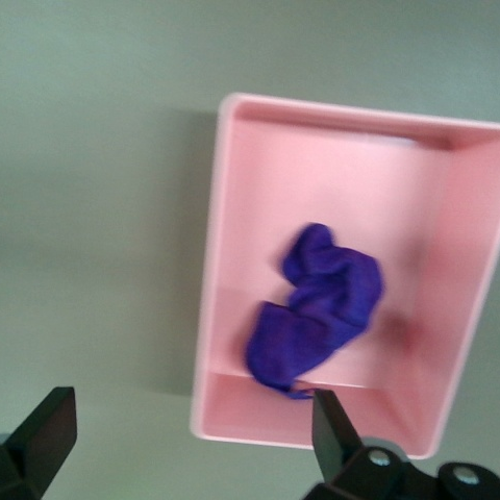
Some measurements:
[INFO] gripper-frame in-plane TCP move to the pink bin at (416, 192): right 21.4 cm, up 9.2 cm
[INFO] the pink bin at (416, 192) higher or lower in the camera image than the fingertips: higher
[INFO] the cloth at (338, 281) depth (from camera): 41.2 cm
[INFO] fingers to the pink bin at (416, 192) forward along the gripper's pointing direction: 27.0 cm
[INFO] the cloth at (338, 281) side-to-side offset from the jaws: right 12.8 cm
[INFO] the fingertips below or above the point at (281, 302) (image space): below
